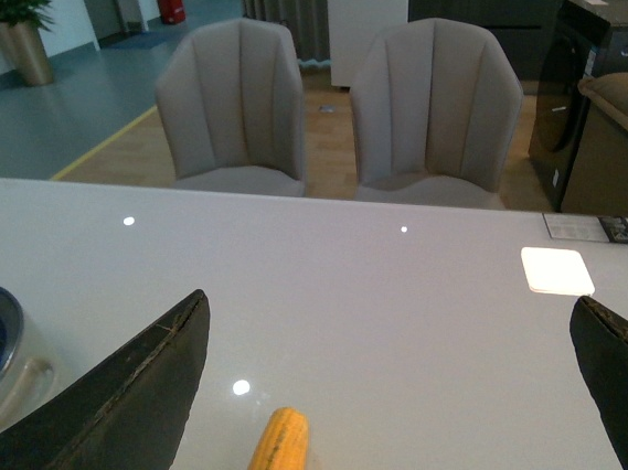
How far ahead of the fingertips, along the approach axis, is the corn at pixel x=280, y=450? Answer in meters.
It's 0.138 meters.
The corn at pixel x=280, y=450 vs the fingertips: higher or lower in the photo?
In the photo, the corn at pixel x=280, y=450 appears lower than the fingertips.
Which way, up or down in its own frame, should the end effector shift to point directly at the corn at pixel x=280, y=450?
Go down.
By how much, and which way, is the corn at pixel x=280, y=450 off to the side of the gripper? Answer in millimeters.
My estimate is 69 millimeters left.
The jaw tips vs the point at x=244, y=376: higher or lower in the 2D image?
In the 2D image, the jaw tips appear higher than the point at x=244, y=376.
